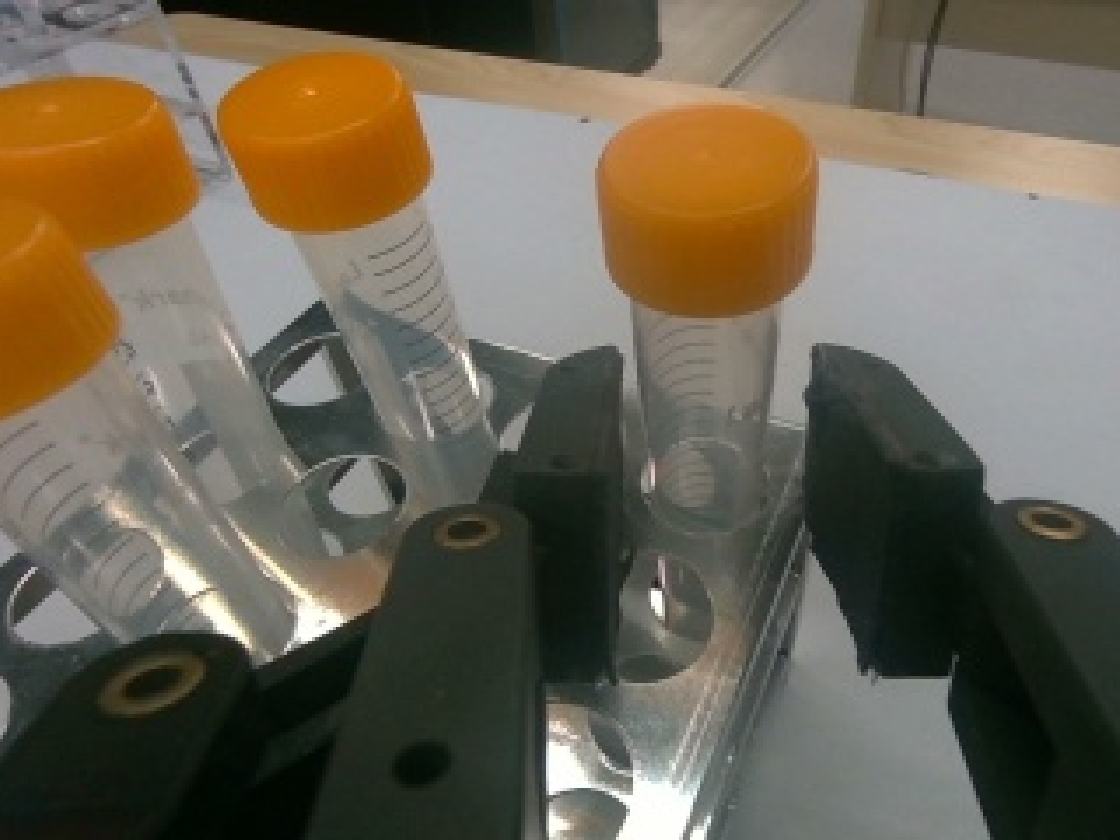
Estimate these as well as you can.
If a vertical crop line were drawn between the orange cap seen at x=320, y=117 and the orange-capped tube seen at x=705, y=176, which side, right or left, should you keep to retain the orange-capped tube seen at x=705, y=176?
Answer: right
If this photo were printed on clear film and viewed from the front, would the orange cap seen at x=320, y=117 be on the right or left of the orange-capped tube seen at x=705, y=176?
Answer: left
